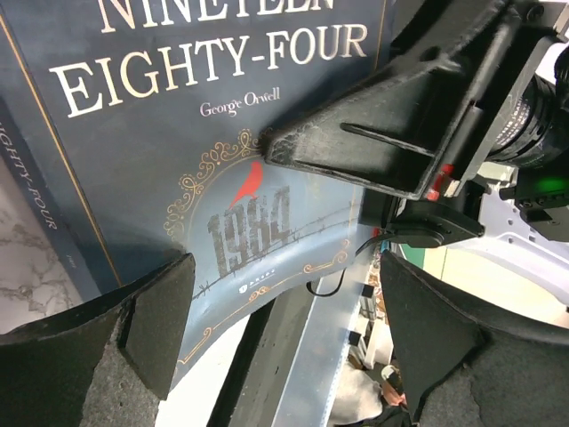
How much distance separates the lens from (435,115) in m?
0.158

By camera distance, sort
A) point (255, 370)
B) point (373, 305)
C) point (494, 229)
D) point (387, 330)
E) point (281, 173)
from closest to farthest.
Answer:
1. point (281, 173)
2. point (255, 370)
3. point (494, 229)
4. point (373, 305)
5. point (387, 330)

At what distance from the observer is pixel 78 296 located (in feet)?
0.428

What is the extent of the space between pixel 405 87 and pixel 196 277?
0.422ft

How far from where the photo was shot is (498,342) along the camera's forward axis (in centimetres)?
6.3

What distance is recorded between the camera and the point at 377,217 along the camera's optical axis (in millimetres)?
365

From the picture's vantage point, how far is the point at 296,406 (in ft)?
1.525

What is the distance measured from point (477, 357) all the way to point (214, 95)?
116 millimetres

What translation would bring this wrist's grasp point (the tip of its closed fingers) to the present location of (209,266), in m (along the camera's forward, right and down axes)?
(0.020, -0.037, 0.006)

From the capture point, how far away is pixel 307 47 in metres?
0.137

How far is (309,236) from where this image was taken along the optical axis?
205 mm

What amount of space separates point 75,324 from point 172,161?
0.237 feet

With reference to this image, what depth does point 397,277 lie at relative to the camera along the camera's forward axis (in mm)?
123

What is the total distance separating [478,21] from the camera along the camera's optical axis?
0.443ft

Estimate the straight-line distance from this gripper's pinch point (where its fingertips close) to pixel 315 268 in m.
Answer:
0.080

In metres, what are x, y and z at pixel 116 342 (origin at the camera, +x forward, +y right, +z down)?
(0.083, -0.042, 0.031)

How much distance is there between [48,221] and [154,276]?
0.124 ft

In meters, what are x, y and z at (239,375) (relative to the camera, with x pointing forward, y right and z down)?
(0.291, -0.042, 0.135)

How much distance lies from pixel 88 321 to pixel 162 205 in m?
0.067

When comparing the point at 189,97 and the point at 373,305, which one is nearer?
the point at 189,97

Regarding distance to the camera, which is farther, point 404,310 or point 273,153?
point 273,153

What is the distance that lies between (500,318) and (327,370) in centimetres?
60.5

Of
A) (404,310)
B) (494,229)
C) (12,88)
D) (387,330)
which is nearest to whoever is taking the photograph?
(12,88)

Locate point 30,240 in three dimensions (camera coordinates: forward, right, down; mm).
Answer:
(110, -83, 8)

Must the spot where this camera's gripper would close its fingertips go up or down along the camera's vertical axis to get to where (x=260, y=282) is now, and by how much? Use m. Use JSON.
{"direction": "down", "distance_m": 0.020}

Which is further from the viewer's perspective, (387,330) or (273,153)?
(387,330)

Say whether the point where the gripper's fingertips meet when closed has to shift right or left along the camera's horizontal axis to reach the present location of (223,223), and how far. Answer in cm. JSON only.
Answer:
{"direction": "left", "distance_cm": 3.0}
